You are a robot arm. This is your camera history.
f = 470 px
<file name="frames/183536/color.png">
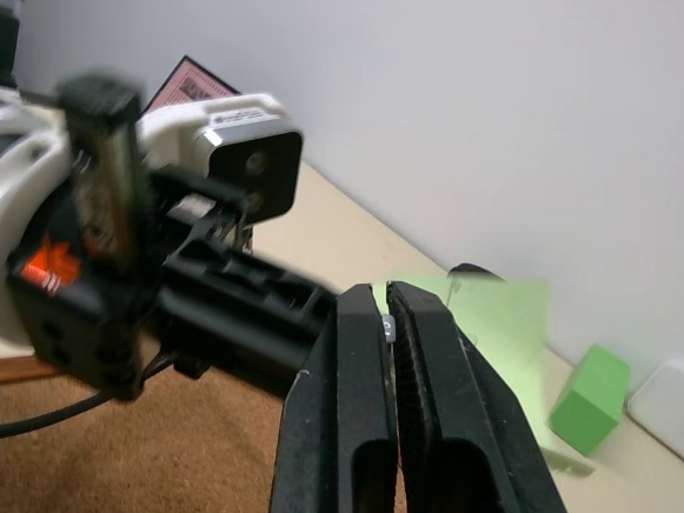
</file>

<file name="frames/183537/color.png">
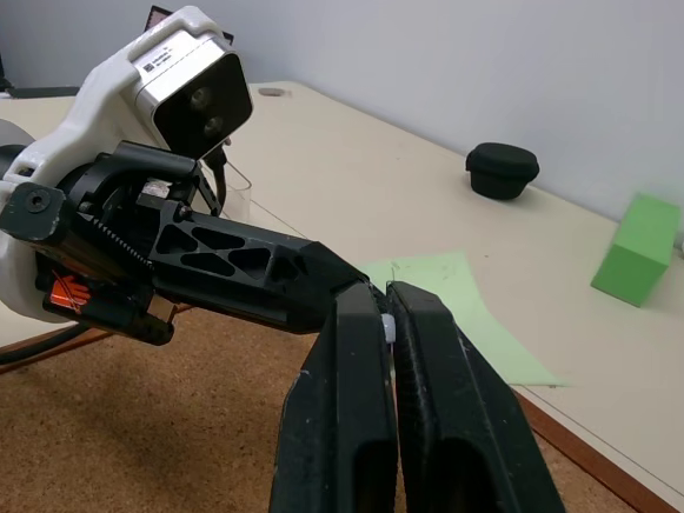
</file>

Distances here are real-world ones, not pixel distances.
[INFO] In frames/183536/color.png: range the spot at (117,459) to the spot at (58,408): 4.3 centimetres
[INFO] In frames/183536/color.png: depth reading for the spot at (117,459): 22.7 centimetres
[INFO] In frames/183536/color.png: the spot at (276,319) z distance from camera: 11.2 centimetres
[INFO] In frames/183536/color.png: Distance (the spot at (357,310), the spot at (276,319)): 3.6 centimetres
